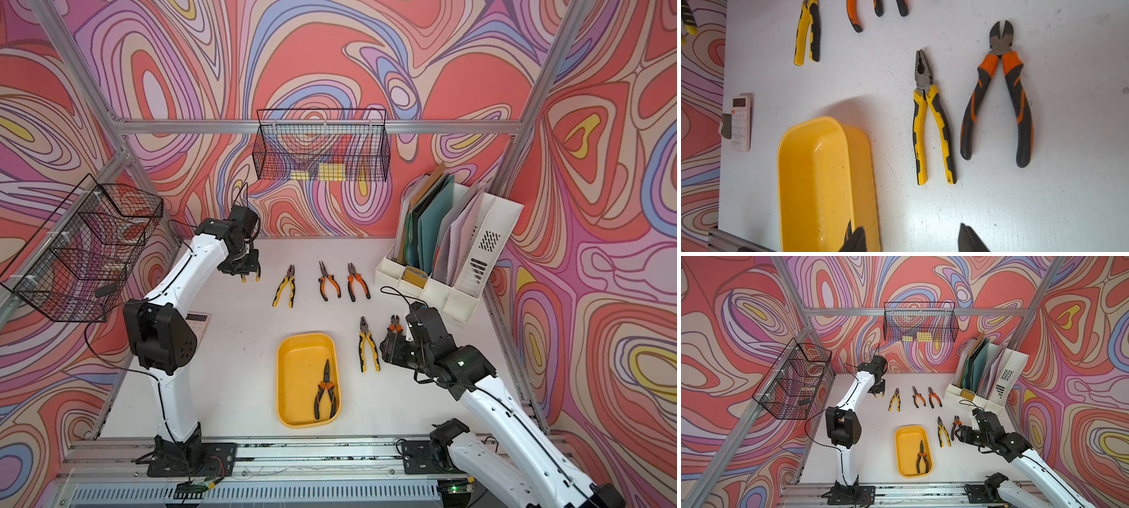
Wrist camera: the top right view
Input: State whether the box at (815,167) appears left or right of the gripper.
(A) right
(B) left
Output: B
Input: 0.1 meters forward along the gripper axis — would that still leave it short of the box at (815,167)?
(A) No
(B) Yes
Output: B
